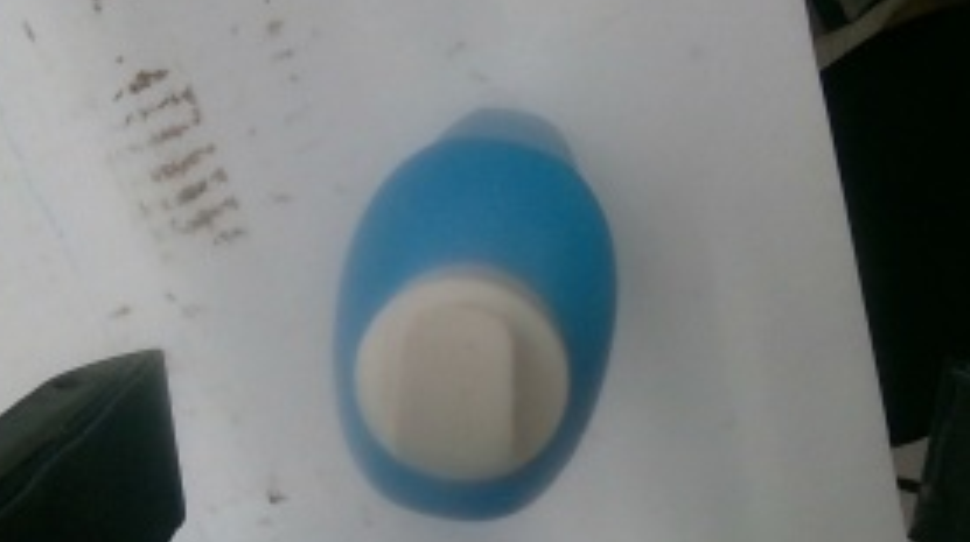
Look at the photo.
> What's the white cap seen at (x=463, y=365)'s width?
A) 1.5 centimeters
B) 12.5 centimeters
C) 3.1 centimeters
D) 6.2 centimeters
C
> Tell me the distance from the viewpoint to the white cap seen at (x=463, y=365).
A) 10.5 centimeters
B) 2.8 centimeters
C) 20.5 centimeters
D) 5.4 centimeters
A
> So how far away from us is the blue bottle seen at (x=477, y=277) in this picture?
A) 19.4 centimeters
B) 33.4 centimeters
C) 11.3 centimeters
C
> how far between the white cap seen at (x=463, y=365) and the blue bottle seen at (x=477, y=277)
1.5 centimeters.
